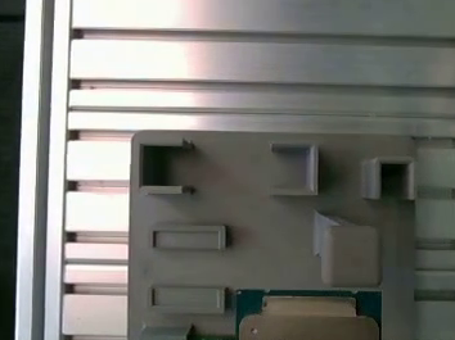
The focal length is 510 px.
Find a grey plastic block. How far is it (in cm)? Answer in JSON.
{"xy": [167, 235], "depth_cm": 38.0}
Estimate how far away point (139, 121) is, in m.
0.400
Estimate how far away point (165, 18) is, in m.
0.402
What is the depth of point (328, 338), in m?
0.153
